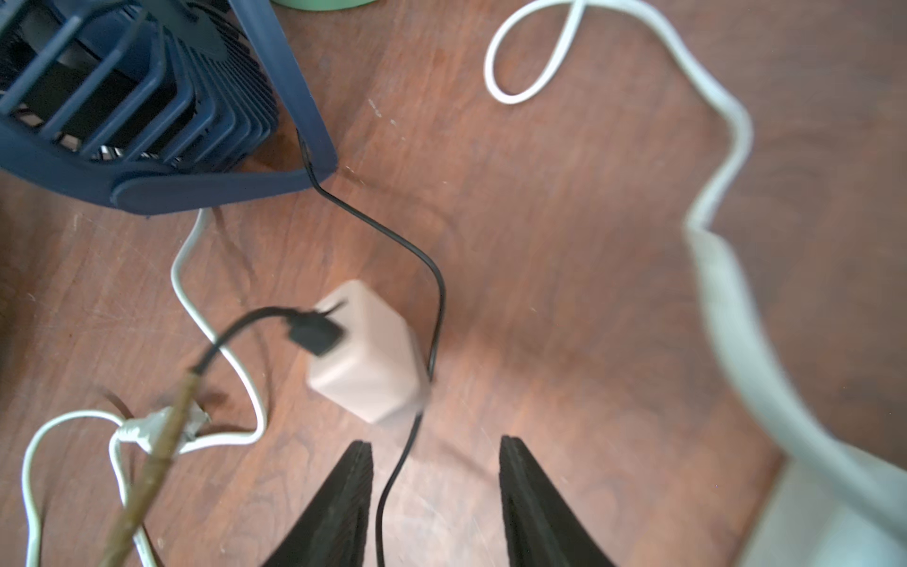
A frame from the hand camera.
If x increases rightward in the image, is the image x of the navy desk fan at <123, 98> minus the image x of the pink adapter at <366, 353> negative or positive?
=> Negative
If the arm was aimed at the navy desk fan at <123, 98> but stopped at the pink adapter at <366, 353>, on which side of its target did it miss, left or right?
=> Right
